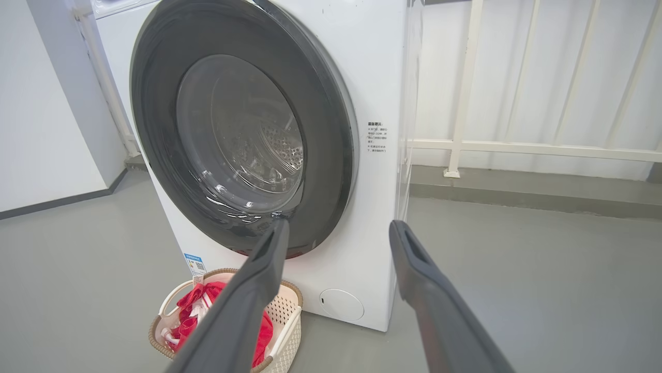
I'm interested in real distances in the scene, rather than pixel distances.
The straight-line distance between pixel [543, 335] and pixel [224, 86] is 84 cm.
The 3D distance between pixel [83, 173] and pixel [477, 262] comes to 187 cm.
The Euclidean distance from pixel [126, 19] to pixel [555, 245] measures 126 cm.
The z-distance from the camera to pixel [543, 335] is 53 cm.
